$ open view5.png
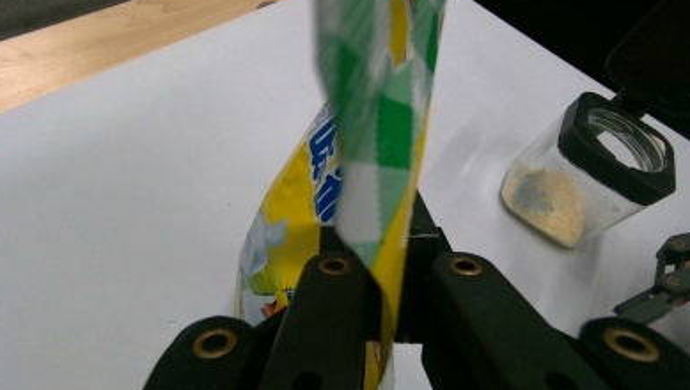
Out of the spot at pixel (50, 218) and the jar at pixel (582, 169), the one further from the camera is the jar at pixel (582, 169).
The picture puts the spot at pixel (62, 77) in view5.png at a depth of 272 millimetres.
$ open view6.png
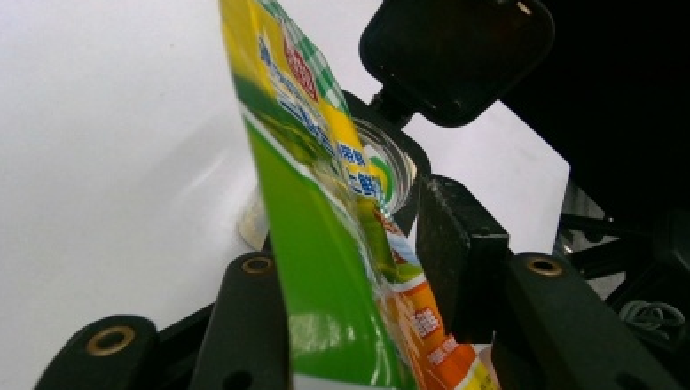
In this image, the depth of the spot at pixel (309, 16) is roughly 339 millimetres.
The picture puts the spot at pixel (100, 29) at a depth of 244 millimetres.
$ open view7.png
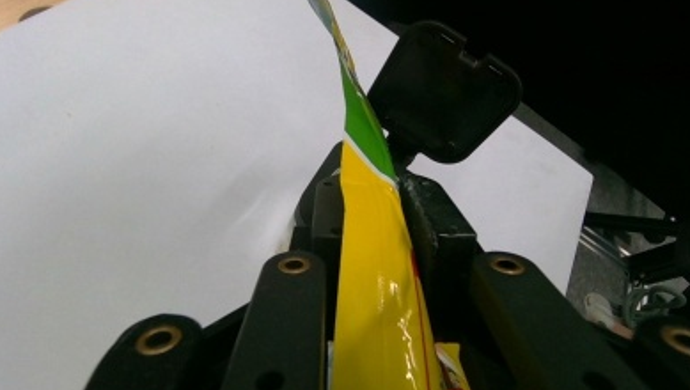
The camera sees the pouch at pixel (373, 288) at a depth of 78 millimetres.
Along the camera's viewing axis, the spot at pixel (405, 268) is 83 millimetres out.
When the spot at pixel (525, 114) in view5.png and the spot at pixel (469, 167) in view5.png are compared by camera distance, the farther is the spot at pixel (525, 114) in view5.png.
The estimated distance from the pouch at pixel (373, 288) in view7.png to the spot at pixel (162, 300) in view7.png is 212 millimetres.
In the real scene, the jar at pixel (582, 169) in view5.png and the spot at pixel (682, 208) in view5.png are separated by 224 millimetres, point to point.
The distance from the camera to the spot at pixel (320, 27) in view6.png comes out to 339 millimetres.
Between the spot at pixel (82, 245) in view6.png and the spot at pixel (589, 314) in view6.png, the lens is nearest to the spot at pixel (589, 314) in view6.png.
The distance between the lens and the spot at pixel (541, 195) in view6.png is 382 millimetres.
